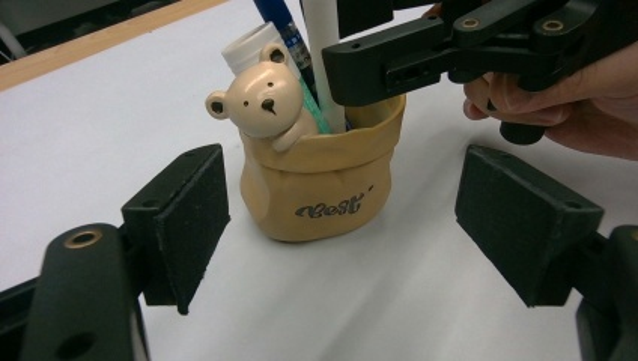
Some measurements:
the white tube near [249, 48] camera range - 13 centimeters
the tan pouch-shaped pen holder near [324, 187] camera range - 15 centimeters
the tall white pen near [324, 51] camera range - 12 centimeters
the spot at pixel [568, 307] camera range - 16 centimeters
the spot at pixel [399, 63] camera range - 11 centimeters
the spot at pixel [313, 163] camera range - 14 centimeters
